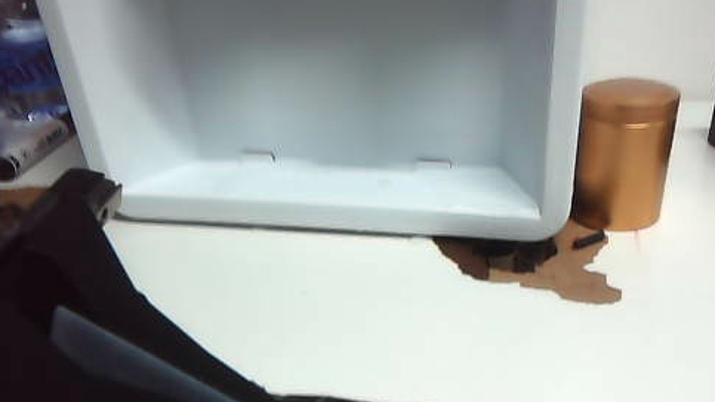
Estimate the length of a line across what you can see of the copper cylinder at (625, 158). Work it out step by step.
Real size ~ 7.1 cm
Endpoints: (618, 229), (633, 79)
Apparent size = sqrt((633 - 618)**2 + (229 - 79)**2) = 151 px
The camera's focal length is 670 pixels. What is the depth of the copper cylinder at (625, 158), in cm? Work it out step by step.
Distance from the camera = focal length * real size / apparent size = 670 * 7.1 / 151 = 31.5 cm
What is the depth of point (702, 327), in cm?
26.3
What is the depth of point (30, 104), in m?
0.491
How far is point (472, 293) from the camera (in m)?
0.284
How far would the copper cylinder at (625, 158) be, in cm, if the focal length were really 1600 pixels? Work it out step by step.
Distance from the camera = focal length * real size / apparent size = 1600 * 7.1 / 151 = 75.2 cm
